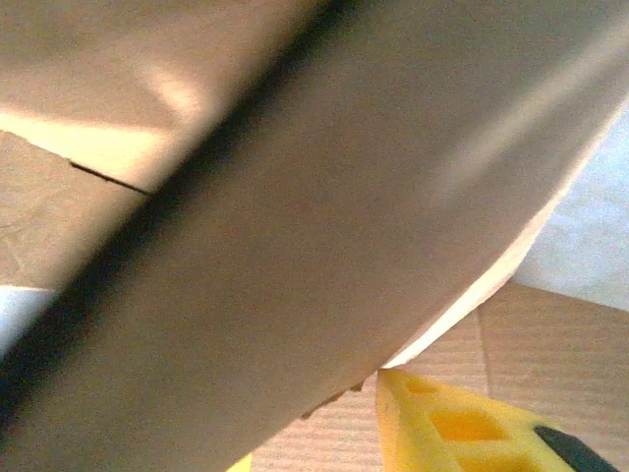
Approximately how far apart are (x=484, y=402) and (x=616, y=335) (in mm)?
85

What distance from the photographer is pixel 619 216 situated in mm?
129

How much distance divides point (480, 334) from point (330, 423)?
6.9 centimetres

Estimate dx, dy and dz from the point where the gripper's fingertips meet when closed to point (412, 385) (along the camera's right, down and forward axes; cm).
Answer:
(1.9, -0.5, -1.4)

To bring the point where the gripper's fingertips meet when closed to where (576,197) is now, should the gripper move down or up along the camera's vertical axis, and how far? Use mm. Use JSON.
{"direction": "up", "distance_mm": 50}

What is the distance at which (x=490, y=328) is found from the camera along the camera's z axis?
0.456ft

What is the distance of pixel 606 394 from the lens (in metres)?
0.123

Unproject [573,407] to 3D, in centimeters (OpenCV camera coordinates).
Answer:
(8.5, 5.5, 12.6)

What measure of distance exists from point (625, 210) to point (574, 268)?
2.5 cm

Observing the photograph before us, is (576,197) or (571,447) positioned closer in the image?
(571,447)

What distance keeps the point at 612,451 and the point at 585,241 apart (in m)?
0.067

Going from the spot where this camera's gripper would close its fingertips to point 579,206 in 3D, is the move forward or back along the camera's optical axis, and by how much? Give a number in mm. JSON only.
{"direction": "forward", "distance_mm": 41}

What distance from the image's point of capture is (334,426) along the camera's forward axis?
0.156 metres

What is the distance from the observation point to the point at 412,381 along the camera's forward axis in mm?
81

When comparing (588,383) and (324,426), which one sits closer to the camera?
(588,383)

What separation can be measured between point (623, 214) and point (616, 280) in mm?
22

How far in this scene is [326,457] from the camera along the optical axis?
0.155 metres

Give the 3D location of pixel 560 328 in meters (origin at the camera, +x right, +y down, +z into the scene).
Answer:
(0.084, 0.030, 0.131)

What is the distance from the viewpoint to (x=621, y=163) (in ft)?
0.430

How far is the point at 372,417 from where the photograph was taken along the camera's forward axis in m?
0.150

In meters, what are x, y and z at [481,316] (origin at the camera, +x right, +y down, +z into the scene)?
(0.061, 0.028, 0.141)

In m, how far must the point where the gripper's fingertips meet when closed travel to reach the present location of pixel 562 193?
0.106

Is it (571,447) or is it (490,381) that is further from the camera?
(490,381)

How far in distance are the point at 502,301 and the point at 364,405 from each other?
0.217 feet

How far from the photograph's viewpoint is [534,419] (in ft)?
0.216

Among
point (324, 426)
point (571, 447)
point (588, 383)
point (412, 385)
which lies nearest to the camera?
point (571, 447)

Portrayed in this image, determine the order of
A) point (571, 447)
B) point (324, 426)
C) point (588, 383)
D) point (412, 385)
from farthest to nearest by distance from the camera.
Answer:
point (324, 426) > point (588, 383) > point (412, 385) > point (571, 447)
